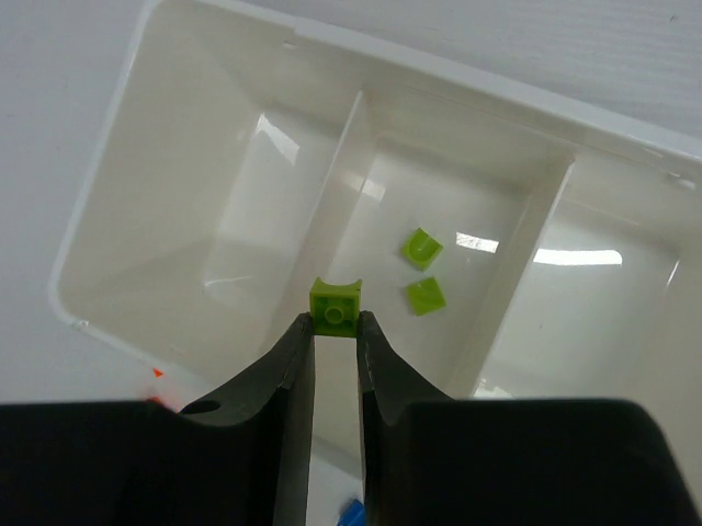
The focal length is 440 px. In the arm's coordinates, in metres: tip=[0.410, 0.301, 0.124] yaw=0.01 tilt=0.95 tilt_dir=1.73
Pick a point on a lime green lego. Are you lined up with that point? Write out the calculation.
Lime green lego: pixel (335, 304)
Where the gripper would land if lowered vertically: (337, 322)
Gap right in the image ≈ 0.001 m
Gap up in the image ≈ 0.007 m
Image right, in the arm's axes = (cos(yaw), sin(yaw)) = (cos(0.01), sin(0.01)) = (1.000, 0.010)
Image up, in the arm's axes = (-sin(yaw), cos(yaw)) = (-0.010, 1.000)
Move = gap right × image right + gap up × image up = 0.001 × (1.000, 0.010) + 0.007 × (-0.010, 1.000) = (0.001, 0.007) m
Target = tip + move = (0.410, 0.301) + (0.001, 0.007) = (0.411, 0.308) m
Distance to move = √(0.001² + 0.007²) = 0.007 m
Lined up (within 0.02 m)? 0.007 < 0.02, so yes
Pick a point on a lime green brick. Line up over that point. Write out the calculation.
Lime green brick: pixel (425, 295)
Where the gripper would land if lowered vertically: (337, 322)
Gap right in the image ≈ 0.026 m
Gap up in the image ≈ 0.009 m
Image right, in the arm's axes = (cos(yaw), sin(yaw)) = (cos(0.01), sin(0.01)) = (1.000, 0.010)
Image up, in the arm's axes = (-sin(yaw), cos(yaw)) = (-0.010, 1.000)
Move = gap right × image right + gap up × image up = 0.026 × (1.000, 0.010) + 0.009 × (-0.010, 1.000) = (0.026, 0.009) m
Target = tip + move = (0.410, 0.301) + (0.026, 0.009) = (0.436, 0.310) m
Distance to move = √(0.026² + 0.009²) = 0.028 m
Lined up before moving (within 0.02 m)? 0.028 ≥ 0.02, so no
